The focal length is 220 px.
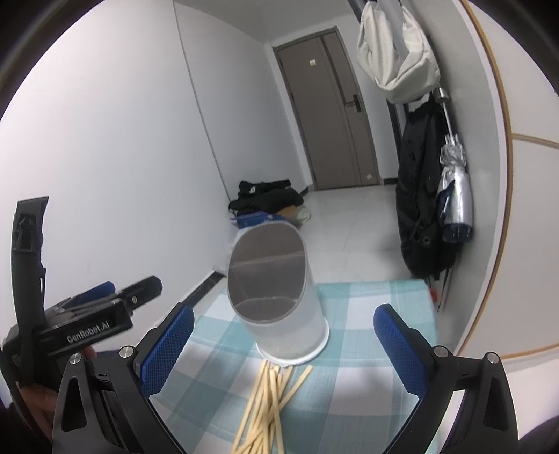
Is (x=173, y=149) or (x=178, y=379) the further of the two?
(x=173, y=149)

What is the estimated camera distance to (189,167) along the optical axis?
3.848ft

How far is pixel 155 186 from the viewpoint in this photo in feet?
3.193

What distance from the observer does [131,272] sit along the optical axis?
857 millimetres

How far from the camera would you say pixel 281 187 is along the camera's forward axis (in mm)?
1634

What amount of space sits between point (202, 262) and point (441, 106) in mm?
1362

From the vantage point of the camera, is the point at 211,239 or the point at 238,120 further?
the point at 238,120

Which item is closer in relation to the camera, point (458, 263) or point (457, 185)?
point (457, 185)

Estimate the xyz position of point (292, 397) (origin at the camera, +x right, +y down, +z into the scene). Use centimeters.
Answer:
(0.9, 19.9, 22.3)

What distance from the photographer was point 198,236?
4.093ft

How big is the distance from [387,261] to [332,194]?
1.499m

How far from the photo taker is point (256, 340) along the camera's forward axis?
10.38 inches

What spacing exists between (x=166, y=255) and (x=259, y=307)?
1.004 metres

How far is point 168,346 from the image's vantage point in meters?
0.075

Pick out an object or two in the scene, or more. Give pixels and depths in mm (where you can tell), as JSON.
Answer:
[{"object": "holder", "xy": [280, 297]}, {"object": "chopsticks", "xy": [269, 402], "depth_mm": 222}]

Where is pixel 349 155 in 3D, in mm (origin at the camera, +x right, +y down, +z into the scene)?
(740, -1007, 2284)

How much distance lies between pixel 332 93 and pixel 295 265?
244.7 centimetres

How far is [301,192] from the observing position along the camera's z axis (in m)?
2.554
